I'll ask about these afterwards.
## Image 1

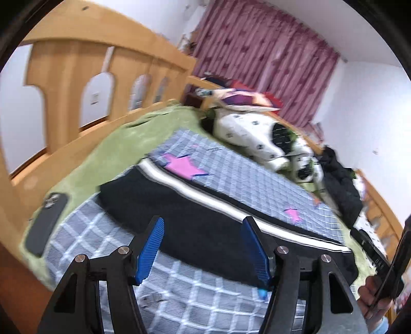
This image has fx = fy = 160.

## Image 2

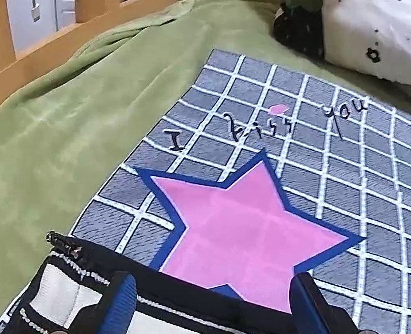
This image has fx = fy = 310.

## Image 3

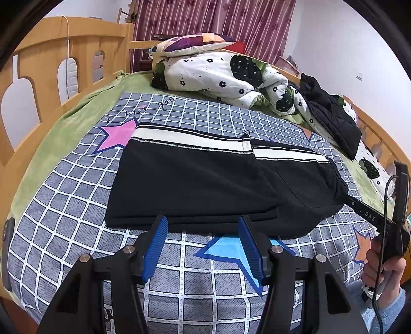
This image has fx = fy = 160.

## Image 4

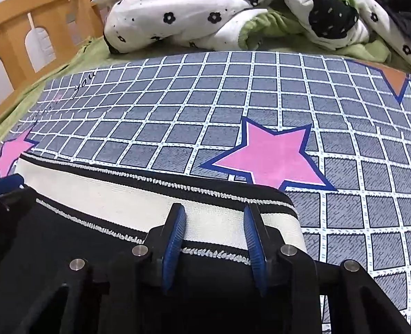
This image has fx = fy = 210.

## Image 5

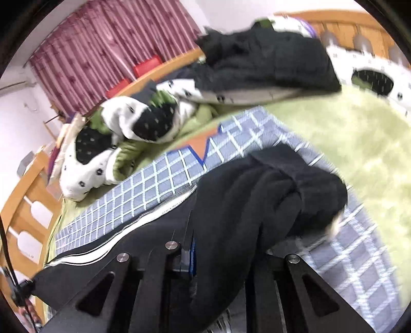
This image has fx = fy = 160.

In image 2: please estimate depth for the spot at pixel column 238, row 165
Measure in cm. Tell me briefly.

27.1 centimetres, roughly.

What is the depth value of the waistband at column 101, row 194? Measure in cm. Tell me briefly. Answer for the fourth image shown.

Estimated at 15.0 centimetres.

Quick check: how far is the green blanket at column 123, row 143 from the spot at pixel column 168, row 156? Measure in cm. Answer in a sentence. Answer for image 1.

I get 15.9 centimetres.

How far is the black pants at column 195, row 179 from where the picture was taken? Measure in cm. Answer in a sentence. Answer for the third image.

The black pants at column 195, row 179 sit about 27.8 centimetres away.

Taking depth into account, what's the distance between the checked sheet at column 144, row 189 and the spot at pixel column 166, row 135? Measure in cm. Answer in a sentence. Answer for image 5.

It comes to 19.8 centimetres.

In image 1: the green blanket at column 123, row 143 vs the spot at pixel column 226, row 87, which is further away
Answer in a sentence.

The spot at pixel column 226, row 87 is further.

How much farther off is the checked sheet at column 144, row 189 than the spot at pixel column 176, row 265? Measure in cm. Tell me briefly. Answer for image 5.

Estimated 31.4 centimetres.

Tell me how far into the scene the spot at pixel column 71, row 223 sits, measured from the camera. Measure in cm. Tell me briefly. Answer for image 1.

About 18.6 centimetres from the camera.

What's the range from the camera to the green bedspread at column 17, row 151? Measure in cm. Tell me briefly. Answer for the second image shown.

Maybe 25.0 centimetres.

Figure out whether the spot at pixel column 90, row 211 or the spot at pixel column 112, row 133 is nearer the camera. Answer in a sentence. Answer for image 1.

It's the spot at pixel column 90, row 211.

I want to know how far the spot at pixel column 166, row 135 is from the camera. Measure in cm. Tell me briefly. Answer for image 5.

Approximately 48.9 centimetres.

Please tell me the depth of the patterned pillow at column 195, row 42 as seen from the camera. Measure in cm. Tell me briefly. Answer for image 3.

54.2 centimetres.

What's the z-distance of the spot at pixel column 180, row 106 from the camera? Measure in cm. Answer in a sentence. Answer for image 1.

It's 101.6 centimetres away.

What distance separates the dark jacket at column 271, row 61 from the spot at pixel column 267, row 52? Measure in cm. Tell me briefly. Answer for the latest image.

Roughly 4.2 centimetres in a straight line.

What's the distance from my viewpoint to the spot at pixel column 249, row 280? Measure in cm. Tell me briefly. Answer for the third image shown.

17.2 centimetres.

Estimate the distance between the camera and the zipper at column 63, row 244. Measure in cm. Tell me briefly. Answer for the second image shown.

Somewhere near 15.7 centimetres.

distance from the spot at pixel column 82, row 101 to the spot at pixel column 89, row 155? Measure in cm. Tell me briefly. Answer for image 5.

Roughly 193.7 centimetres.

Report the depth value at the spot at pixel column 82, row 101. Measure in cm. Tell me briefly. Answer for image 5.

Maybe 148.7 centimetres.

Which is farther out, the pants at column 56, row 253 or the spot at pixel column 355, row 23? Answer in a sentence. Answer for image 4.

The farther one is the spot at pixel column 355, row 23.

